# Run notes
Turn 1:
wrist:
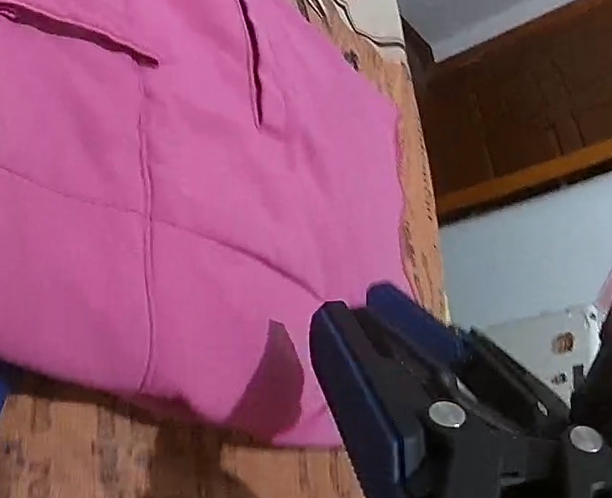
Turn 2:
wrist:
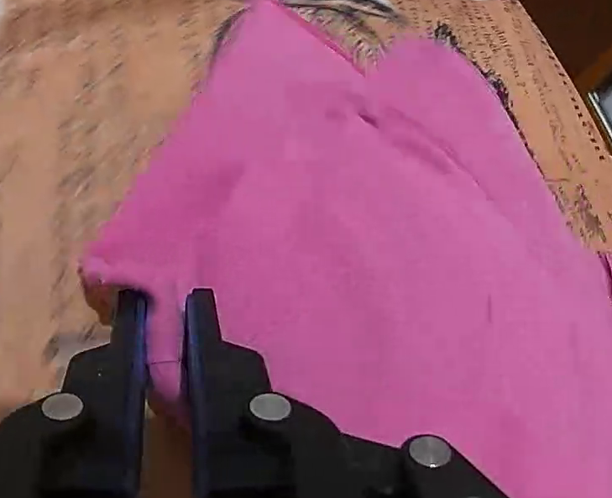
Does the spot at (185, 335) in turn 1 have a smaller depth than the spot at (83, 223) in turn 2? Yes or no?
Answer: Yes
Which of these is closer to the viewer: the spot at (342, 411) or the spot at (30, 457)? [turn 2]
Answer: The spot at (30, 457)
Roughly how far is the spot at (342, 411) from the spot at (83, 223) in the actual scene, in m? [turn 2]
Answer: 0.1 m
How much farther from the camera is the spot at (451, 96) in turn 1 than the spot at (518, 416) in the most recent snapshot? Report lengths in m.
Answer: 2.2 m
